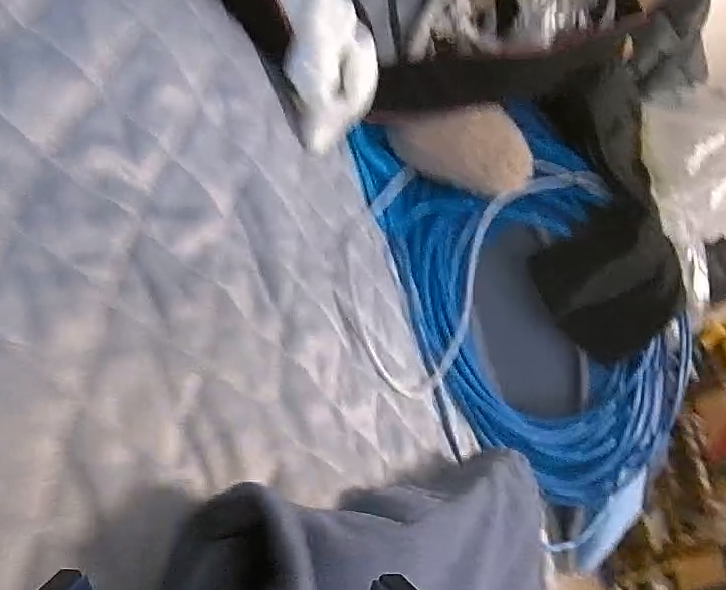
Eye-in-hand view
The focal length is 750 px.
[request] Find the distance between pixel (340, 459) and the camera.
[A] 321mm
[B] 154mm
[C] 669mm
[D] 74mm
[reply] [A] 321mm
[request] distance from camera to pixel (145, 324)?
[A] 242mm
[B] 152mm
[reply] [A] 242mm
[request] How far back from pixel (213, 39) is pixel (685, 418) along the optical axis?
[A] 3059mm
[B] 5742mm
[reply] [A] 3059mm
